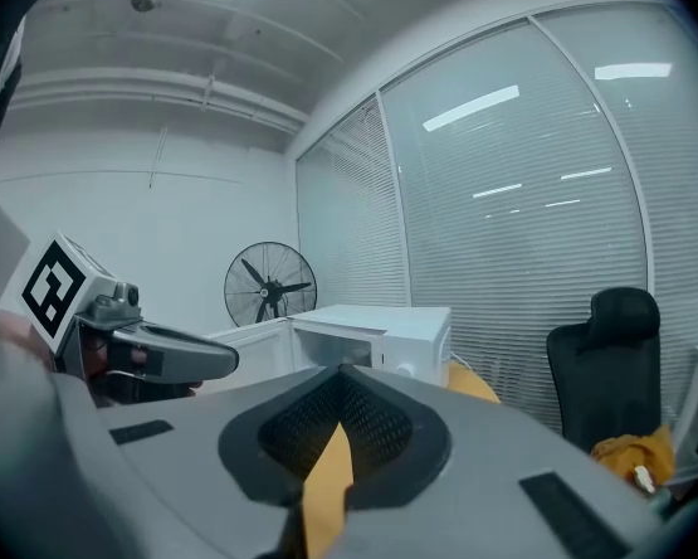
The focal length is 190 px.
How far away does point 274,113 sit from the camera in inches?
56.37

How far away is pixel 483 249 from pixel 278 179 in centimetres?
201.3

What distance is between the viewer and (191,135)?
1.235 meters

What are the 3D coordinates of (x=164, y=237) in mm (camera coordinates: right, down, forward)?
(-1520, -335, 1152)

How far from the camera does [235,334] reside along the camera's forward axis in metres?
0.420

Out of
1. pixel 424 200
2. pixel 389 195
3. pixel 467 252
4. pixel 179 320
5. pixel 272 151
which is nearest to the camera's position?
pixel 467 252

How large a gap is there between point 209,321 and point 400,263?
1.575 m

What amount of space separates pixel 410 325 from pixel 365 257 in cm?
82.8

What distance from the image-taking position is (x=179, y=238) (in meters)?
1.238

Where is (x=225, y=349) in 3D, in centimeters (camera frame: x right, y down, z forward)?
(-10.7, 6.2, 14.3)

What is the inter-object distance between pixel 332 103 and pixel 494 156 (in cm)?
143.6

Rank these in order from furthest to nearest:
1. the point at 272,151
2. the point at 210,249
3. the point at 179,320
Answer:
the point at 272,151 → the point at 210,249 → the point at 179,320

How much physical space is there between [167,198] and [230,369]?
6.334ft

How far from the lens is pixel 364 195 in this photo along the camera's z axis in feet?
3.834

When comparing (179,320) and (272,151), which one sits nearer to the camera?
(179,320)

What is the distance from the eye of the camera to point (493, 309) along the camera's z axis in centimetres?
69.7

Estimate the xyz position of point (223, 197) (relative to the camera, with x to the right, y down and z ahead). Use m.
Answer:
(-1.179, -0.771, 1.487)

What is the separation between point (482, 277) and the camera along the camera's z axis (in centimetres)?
72.6

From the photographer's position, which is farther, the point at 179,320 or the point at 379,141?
the point at 179,320

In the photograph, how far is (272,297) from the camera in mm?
1413

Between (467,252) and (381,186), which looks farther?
(381,186)

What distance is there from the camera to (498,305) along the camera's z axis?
681 mm

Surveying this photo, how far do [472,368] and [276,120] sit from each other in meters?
2.489
